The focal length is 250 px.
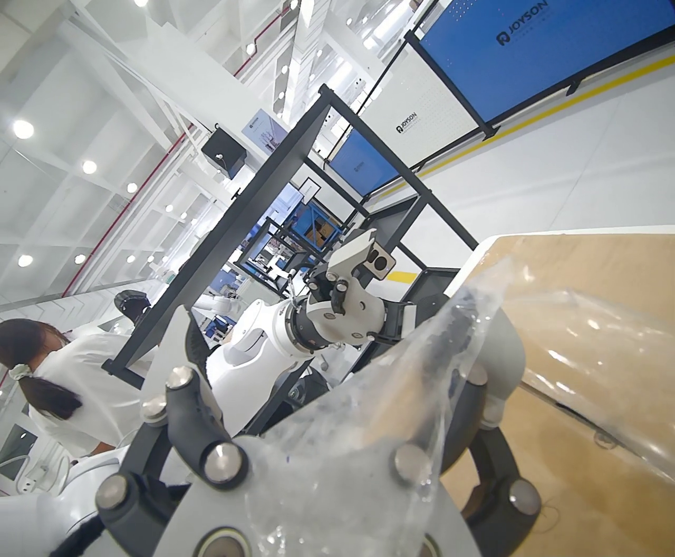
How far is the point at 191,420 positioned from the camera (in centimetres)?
6.7

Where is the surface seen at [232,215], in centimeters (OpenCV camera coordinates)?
(-20.6, -12.2, 53.0)

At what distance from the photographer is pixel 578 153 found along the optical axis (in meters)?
1.29

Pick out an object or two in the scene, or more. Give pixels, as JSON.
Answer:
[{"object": "film", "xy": [579, 338]}]

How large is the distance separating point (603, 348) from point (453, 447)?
150 millimetres

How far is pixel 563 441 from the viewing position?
12.9 cm

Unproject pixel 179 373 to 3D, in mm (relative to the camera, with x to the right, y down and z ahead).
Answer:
(-46, 30, 77)

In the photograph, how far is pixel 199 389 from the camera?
76 mm

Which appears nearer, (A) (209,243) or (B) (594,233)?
(B) (594,233)

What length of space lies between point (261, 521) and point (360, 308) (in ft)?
0.66

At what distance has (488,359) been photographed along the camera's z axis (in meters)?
0.08

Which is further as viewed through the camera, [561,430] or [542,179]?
[542,179]

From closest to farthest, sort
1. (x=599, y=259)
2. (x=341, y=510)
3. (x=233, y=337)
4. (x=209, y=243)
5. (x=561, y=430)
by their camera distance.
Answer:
(x=341, y=510)
(x=561, y=430)
(x=599, y=259)
(x=233, y=337)
(x=209, y=243)

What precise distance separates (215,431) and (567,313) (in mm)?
219

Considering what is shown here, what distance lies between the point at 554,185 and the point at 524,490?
1.80m

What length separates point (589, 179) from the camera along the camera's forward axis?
1143 mm

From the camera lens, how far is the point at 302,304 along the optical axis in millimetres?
281

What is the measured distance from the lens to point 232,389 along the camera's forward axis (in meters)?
0.30
